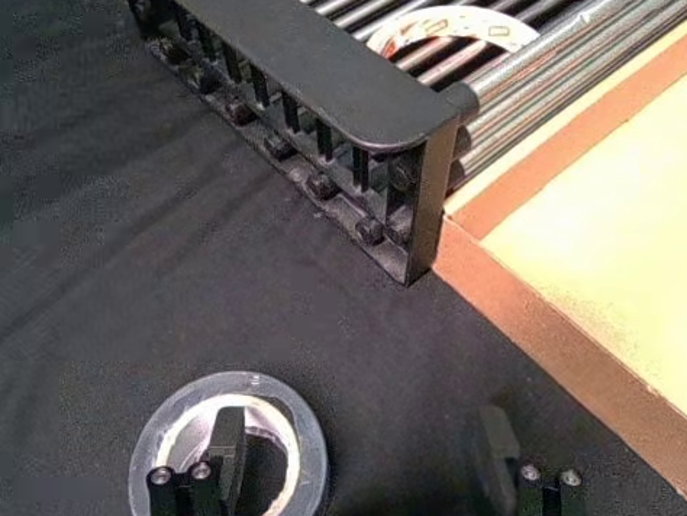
In this image, which is closer: the black box at pixel [281, 50] or the white tape at pixel [454, 31]?
the black box
What's the depth to the brown box at pixel [599, 361]?
approx. 174 millimetres
what is distance between the brown box at pixel [599, 361] and the black box at pixel [281, 50]
approx. 138 millimetres
How far is the silver tape at pixel [171, 454] to the white tape at pixel [454, 31]?
approx. 237 millimetres
What's the as-the-crow-flies distance from the spot at pixel [151, 297] to the spot at pixel [219, 119]?
approx. 105 millimetres
ok so the silver tape at pixel [171, 454] and the spot at pixel [151, 297], which one is further away from the camera in this shot
the spot at pixel [151, 297]
What's the camera depth reading for the spot at pixel [283, 445]?
approx. 184 millimetres
